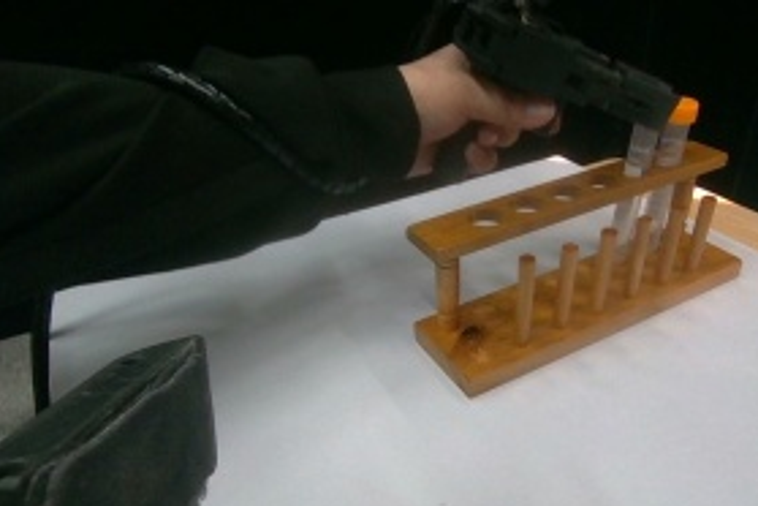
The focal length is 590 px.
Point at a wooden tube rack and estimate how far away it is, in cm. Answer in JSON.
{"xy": [501, 333], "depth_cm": 37.1}
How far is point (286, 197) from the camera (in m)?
0.332
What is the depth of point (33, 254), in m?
0.276
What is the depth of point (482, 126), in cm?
37.8
